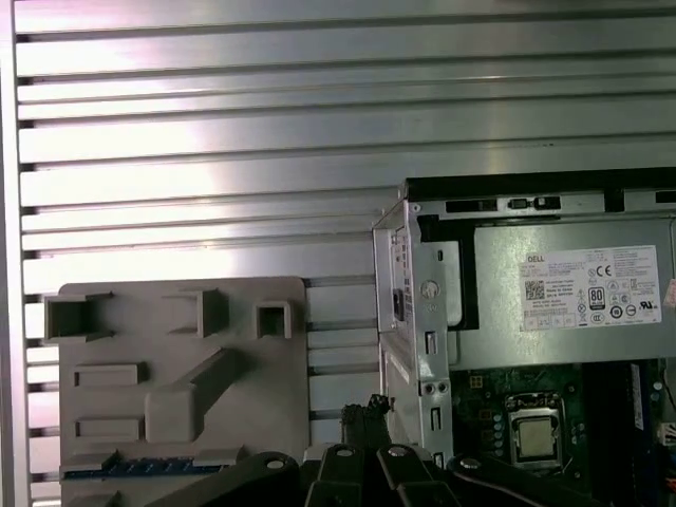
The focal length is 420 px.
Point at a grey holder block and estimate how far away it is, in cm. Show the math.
Location: (209, 317)
Endpoints: (196, 291), (198, 337)
Apparent size = √((198 - 196)² + (337 - 291)²) = 46 px
Actual size ≈ 3.7 cm
Depth = focal length × actual size / apparent size = 420 × 3.7 / 46 = 33.8 cm
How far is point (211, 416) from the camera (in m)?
0.36
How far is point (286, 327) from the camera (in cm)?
33.2
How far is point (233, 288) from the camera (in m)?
0.37
